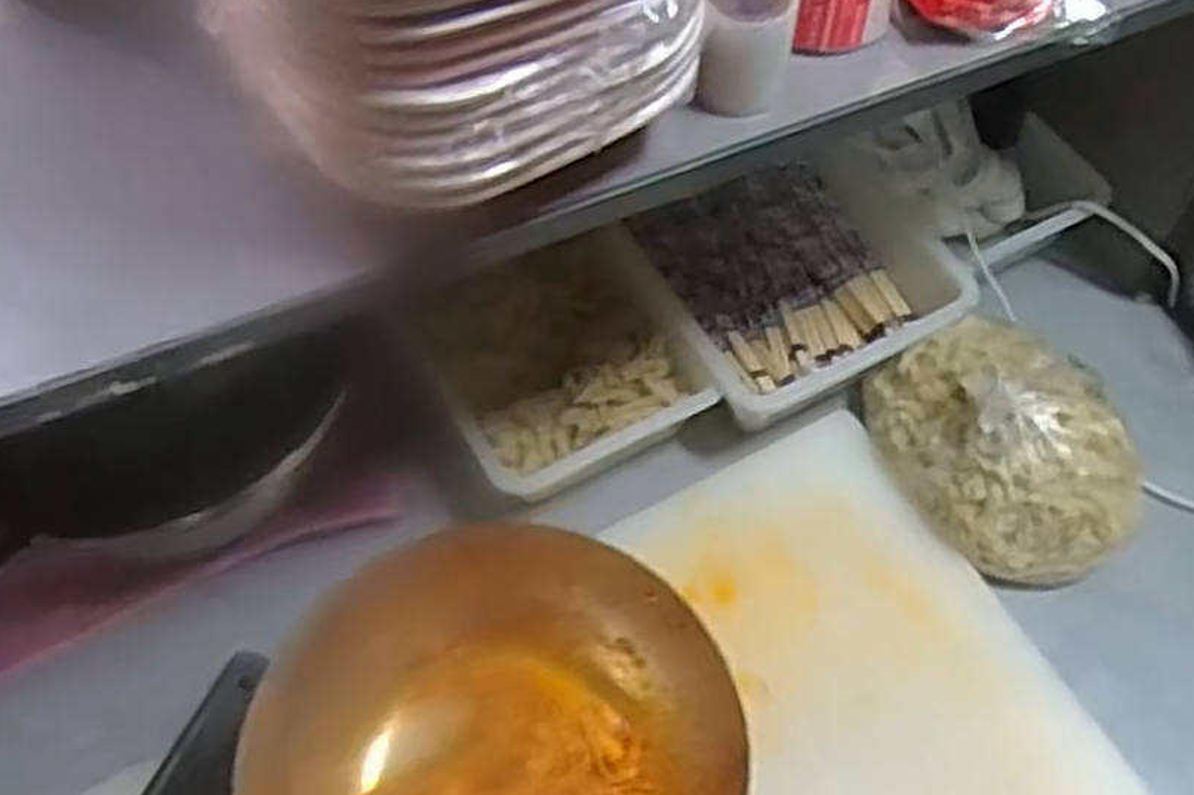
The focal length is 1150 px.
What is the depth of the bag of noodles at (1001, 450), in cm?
78.8
